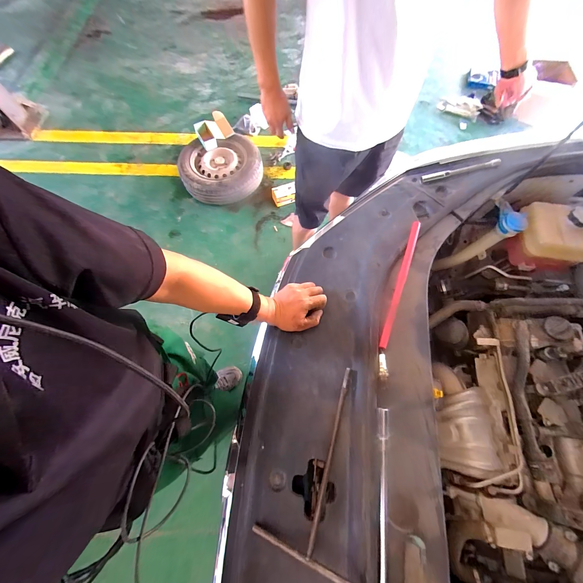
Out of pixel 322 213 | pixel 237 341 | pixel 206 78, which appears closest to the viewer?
pixel 322 213

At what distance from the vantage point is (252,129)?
6.134ft

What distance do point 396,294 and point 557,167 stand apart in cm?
49.7

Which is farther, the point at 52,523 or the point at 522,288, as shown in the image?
the point at 522,288

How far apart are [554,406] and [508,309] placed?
0.744 ft

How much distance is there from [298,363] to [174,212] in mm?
1527

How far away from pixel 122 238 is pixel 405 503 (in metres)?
0.55

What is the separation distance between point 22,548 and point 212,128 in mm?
1884

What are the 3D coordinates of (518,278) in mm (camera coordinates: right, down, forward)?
(603, -34, 674)

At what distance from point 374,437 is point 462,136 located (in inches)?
100.57

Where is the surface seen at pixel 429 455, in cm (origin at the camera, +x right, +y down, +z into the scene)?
(22.3, 26.6, 41.0)

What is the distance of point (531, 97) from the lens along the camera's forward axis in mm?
1839

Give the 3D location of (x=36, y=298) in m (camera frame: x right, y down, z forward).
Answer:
(-0.207, 0.005, 0.206)

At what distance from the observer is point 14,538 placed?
0.19m

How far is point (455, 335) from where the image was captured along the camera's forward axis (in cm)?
66.8

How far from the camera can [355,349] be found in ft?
1.61

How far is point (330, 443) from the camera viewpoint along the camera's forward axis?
17.63 inches

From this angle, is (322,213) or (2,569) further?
(322,213)

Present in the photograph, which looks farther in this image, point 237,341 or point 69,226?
point 237,341

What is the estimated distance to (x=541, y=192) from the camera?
672 millimetres

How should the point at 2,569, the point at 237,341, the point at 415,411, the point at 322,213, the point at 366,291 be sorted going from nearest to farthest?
1. the point at 2,569
2. the point at 415,411
3. the point at 366,291
4. the point at 322,213
5. the point at 237,341

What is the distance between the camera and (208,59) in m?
2.08

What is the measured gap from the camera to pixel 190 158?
163.5cm
